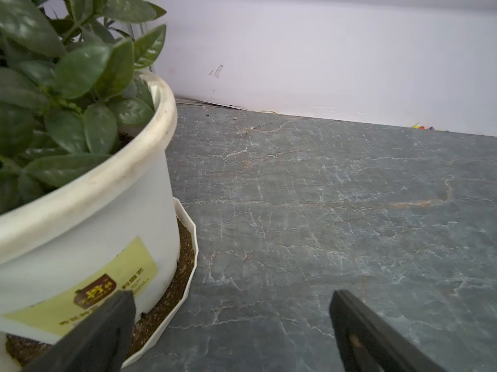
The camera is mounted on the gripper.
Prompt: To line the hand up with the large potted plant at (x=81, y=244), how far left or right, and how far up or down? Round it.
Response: 6 centimeters left, then 3 centimeters up

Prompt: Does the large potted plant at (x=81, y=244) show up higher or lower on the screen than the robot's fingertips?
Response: higher

